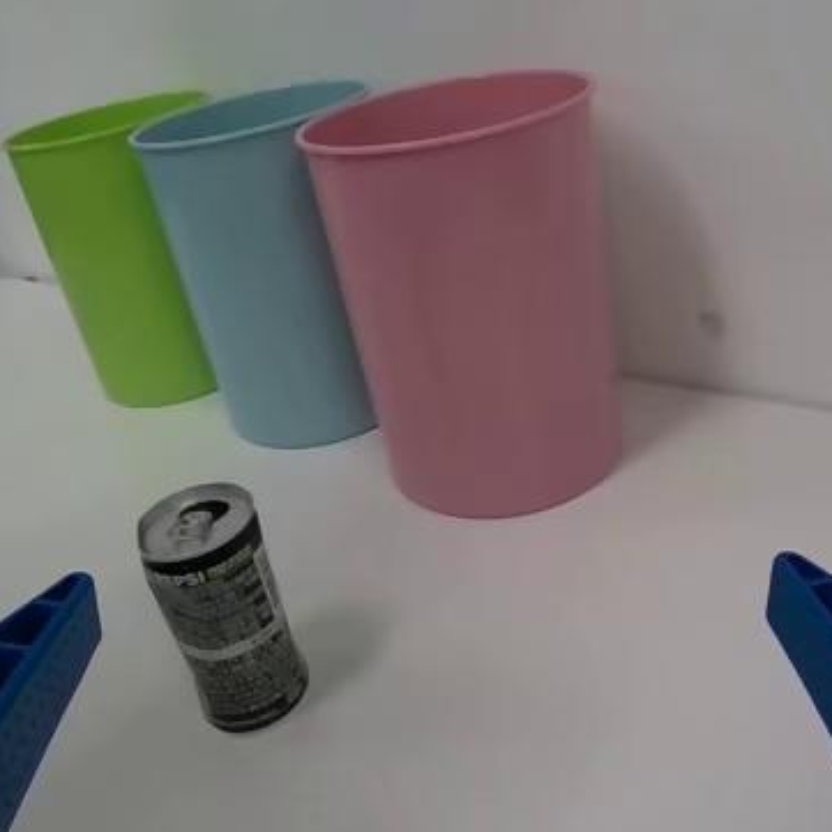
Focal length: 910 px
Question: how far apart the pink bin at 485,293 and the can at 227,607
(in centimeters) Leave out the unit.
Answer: 19.5

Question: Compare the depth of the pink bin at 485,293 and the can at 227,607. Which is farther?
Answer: pink bin

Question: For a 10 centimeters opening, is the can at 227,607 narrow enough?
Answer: Yes

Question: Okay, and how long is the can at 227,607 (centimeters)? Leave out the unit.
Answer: 11.2

